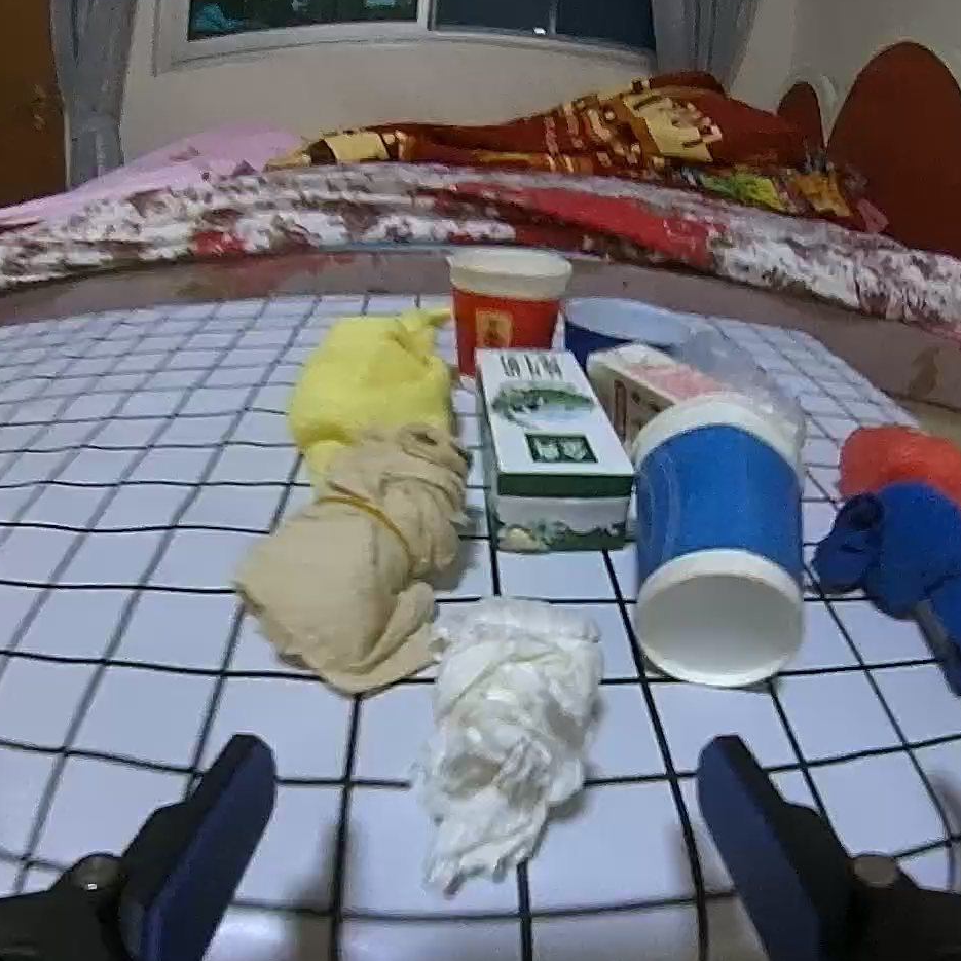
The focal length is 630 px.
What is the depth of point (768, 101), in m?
1.513
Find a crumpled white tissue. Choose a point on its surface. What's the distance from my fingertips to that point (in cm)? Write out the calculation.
Where the fingertips would meet: pixel (480, 733), depth ≈ 13.1 cm
Crumpled white tissue: pixel (511, 745), depth ≈ 14.1 cm
Ahead = object depth − fingertip depth = 14.1 − 13.1 = 1.0 cm
Right of the fingertips ≈ 0.7 cm
Down from the fingertips ≈ 0.6 cm
Distance = √(ahead² + right² + down²) = √(1.0² + 0.7² + 0.6²) = 1.4 cm
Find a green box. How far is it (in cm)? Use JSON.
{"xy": [552, 447], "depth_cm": 24.3}
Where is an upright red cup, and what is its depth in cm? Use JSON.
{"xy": [508, 303], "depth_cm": 32.1}
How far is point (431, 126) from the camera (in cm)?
134.1
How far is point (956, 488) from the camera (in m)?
0.230
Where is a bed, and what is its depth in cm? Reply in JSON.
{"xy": [603, 221], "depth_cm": 57.4}
